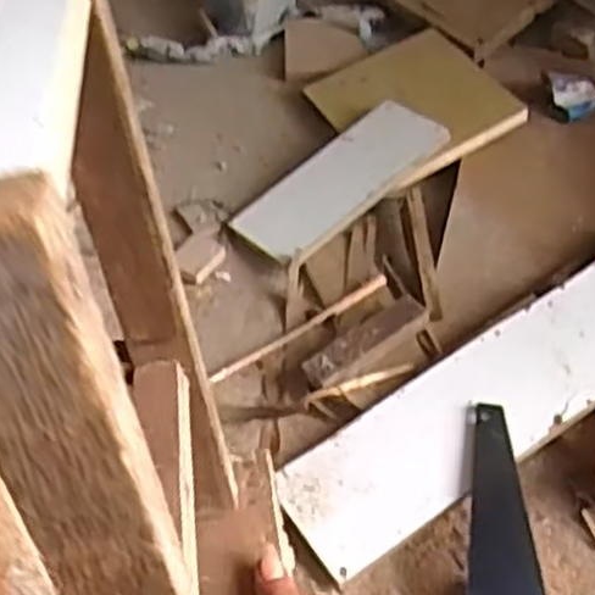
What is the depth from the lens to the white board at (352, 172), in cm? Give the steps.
Opposite edges: (257, 247), (424, 116)
True span parallel to the image plane ≈ 24.7 cm
Span in pixels = sqrt((424 - 257)^2 + (247 - 116)^2) = 212 px
Focal length ≈ 920 px
Depth = focal length * true span / span in pixels = 920 * 24.7 / 212 = 107.2 cm
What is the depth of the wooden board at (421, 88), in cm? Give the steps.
Opposite edges: (304, 89), (527, 117)
True span parallel to the image plane ≈ 28.2 cm
Span in pixels = sqrt((527 - 304)^2 + (117 - 89)^2) = 225 px
Depth = focal length * true span / span in pixels = 920 * 28.2 / 225 = 115.3 cm
